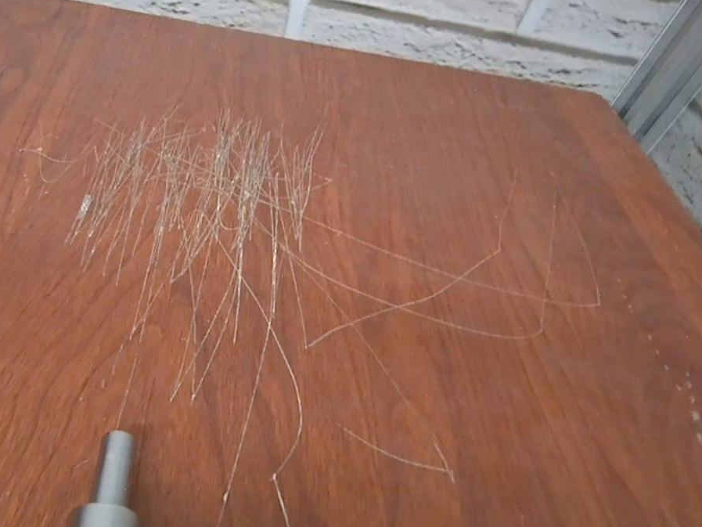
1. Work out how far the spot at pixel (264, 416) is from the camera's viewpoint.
179 mm or so.
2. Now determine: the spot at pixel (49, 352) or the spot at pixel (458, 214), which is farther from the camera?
The spot at pixel (458, 214) is farther.
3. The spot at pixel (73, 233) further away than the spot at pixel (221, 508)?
Yes.
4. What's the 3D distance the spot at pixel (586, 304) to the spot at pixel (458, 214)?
71 mm or so.
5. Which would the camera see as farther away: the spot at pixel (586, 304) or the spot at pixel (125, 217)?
The spot at pixel (586, 304) sits farther back.
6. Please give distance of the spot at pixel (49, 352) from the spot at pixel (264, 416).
I'd say 80 mm.
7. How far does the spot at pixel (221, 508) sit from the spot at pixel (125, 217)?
About 131 mm apart.
